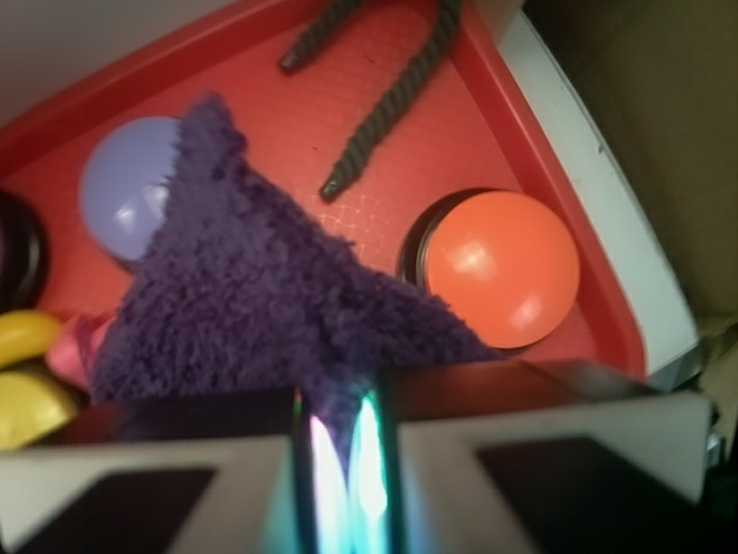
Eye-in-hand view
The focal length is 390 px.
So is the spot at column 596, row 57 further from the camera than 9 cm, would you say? Yes.
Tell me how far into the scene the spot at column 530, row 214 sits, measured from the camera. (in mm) Approximately 178 mm.
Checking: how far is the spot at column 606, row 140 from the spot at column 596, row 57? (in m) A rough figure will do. Approximately 0.05 m.
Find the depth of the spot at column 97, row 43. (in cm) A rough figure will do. Approximately 19 cm.
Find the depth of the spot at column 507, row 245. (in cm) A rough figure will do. Approximately 17 cm.
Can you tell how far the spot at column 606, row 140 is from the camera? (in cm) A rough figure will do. Approximately 23 cm.
